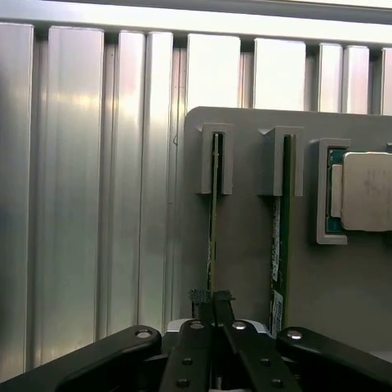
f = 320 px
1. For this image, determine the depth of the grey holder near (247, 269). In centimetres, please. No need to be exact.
Close to 18 centimetres.
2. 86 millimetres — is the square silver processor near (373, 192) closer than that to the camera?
no
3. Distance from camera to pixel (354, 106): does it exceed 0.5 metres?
no
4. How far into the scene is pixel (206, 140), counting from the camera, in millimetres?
Maybe 163 millimetres.
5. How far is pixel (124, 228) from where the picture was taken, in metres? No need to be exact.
0.19 metres, roughly.
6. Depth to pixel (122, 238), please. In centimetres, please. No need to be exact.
19 centimetres or so.
